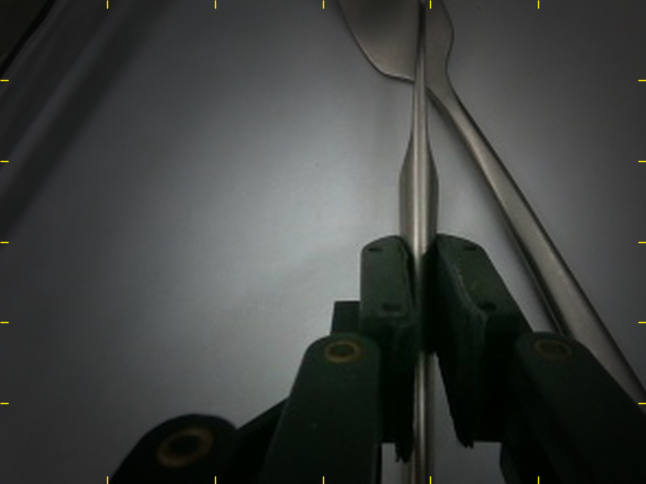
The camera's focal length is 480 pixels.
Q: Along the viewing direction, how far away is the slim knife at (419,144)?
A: 11.2 cm
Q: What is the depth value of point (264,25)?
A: 12.1 cm
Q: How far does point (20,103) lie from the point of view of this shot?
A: 12.7 cm
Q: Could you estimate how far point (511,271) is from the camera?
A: 11.0 cm
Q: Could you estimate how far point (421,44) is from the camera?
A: 11.5 cm
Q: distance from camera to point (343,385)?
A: 6.0 cm
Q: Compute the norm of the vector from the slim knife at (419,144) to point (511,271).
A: 3.8 cm
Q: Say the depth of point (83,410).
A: 12.1 cm
